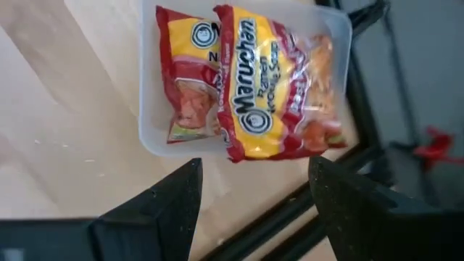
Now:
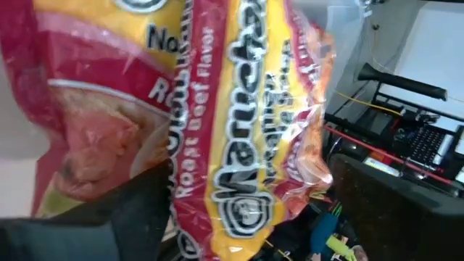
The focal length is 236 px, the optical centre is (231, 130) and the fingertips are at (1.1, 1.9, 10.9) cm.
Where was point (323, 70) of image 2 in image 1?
[313, 55]
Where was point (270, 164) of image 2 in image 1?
[271, 102]
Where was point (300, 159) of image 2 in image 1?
[307, 109]
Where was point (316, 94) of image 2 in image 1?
[311, 68]
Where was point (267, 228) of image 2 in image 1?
[272, 135]
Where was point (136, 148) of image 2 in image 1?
[208, 107]
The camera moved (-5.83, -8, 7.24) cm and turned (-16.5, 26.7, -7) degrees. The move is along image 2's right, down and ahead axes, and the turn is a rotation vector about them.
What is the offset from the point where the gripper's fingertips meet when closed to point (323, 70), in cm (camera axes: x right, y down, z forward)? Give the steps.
Match in image 1: (313, 55)
Lens distortion: small
Corrected for the turn = (313, 55) rotated by (16.5, -26.7, 7) degrees = (216, -18)
Shift in x = 216 - 323 = -107 px
Pixels from centre = 216 - 231 = -15 px
Depth = (focal length * move right - pixels from centre * move ahead) / shift = (236 * (-5.83) - (-15) * 7.24) / (-107) = (-1375.88 - (-108.6)) / (-107) = -1267.28 / (-107) = 11.8 cm
Right of the camera = (x - centre x) * depth / focal length = (323 - 231) * 11.8 / 236 = 4.6 cm
Down from the camera = (y - centre y) * depth / focal length = (70 - 130) * 11.8 / 236 = -3.0 cm
Offset = (right, down, depth) - fingertips = (4.6, -3.0, 11.8) - (1.1, 1.9, 10.9) = (3.5, -4.9, 0.9) cm
Between the fingers? no
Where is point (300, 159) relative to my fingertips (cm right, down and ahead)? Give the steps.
Match in image 1: (307, 109)
Lens distortion: small
Corrected for the turn = (307, 109) rotated by (16.5, -26.7, 7) degrees = (201, 41)
Shift in y = 41 - 159 = -118 px
Pixels from centre = 41 - 130 = -89 px
Depth = (focal length * move down - pixels from centre * move ahead) / shift = (236 * (-8) - (-89) * 7.24) / (-118) = (-1888 - (-644.36)) / (-118) = -1243.64 / (-118) = 10.5 cm
Right of the camera = (x - centre x) * depth / focal length = (300 - 231) * 10.5 / 236 = 3.1 cm
Down from the camera = (y - centre y) * depth / focal length = (159 - 130) * 10.5 / 236 = 1.3 cm
Offset = (right, down, depth) - fingertips = (3.1, 1.3, 10.5) - (1.1, 1.9, 10.9) = (2.0, -0.6, -0.4) cm
Between the fingers? maybe
